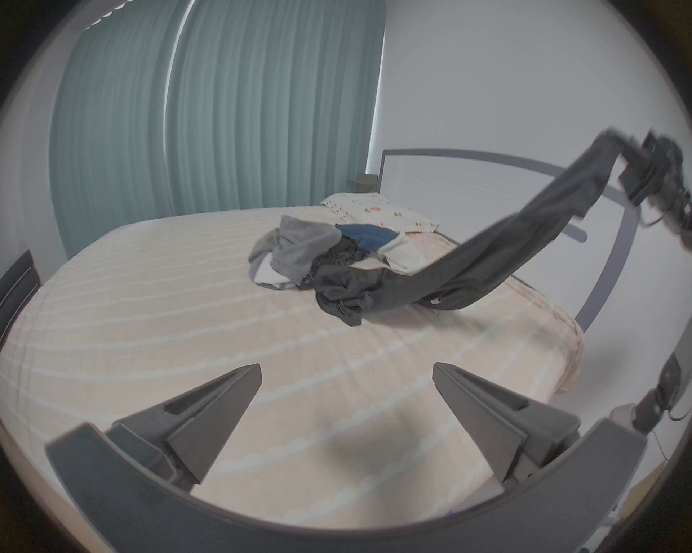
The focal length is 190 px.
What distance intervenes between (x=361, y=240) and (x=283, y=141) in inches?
50.21

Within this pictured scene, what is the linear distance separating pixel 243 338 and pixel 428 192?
3.443ft

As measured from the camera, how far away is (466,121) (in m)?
0.606

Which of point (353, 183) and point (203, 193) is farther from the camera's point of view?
point (353, 183)

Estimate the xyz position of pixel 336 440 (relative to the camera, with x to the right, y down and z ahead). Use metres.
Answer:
(-0.011, 0.195, 0.178)

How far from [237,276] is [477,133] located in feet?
3.504

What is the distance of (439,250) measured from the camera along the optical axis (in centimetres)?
75.0

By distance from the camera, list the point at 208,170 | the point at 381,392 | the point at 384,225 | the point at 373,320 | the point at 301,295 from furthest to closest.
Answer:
the point at 208,170 → the point at 384,225 → the point at 301,295 → the point at 373,320 → the point at 381,392

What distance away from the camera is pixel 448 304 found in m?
0.305

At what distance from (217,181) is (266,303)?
143.1 cm

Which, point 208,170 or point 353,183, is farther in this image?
point 353,183

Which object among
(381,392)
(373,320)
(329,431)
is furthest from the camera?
(373,320)

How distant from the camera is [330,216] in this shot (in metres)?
1.016

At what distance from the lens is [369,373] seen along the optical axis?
26.5cm

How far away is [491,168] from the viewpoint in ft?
1.858

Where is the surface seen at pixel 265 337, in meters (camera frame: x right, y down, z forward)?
(-0.138, 0.107, 0.300)

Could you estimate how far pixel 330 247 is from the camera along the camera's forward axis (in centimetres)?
49.5

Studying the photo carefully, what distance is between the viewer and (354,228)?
581mm

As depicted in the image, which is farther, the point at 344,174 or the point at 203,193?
the point at 344,174

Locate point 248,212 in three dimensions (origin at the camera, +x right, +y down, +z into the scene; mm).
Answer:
(-596, -390, 1033)

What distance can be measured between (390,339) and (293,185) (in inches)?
59.82

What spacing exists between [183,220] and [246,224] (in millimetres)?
478

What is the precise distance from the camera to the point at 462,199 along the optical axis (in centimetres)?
72.6
